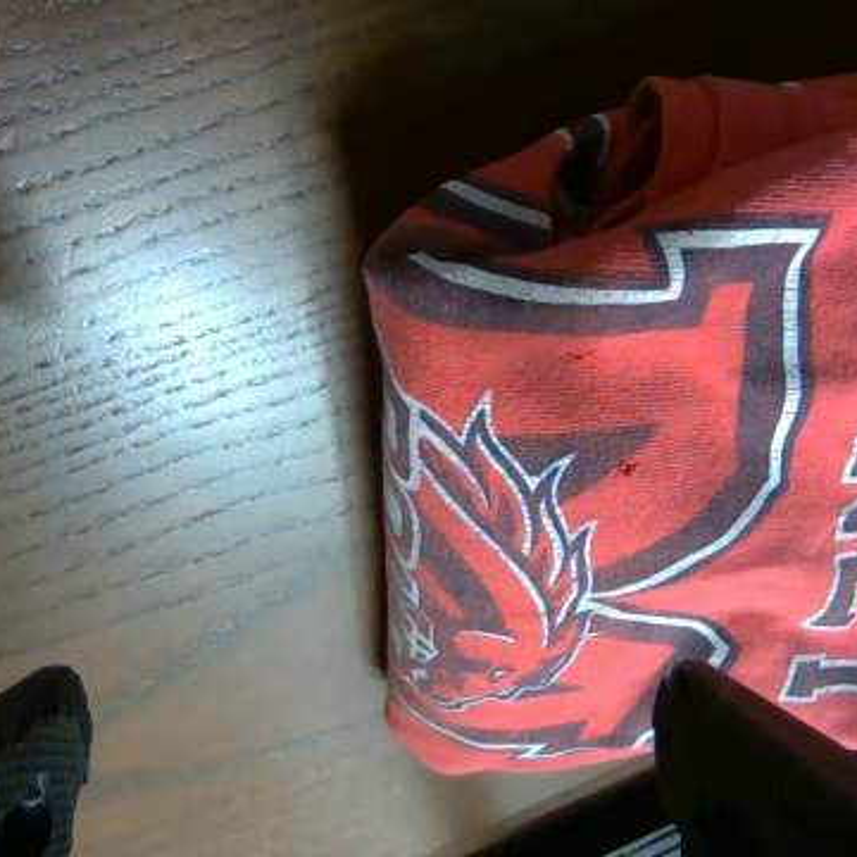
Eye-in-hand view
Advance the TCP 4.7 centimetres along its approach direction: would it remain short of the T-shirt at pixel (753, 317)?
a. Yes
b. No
b
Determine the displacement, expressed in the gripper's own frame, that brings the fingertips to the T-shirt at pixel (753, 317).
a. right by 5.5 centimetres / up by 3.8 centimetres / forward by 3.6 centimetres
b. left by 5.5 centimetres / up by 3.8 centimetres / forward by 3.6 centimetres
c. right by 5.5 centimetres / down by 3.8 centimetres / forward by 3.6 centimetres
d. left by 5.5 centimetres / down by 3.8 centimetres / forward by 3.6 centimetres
a
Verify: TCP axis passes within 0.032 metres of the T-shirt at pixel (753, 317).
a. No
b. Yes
a
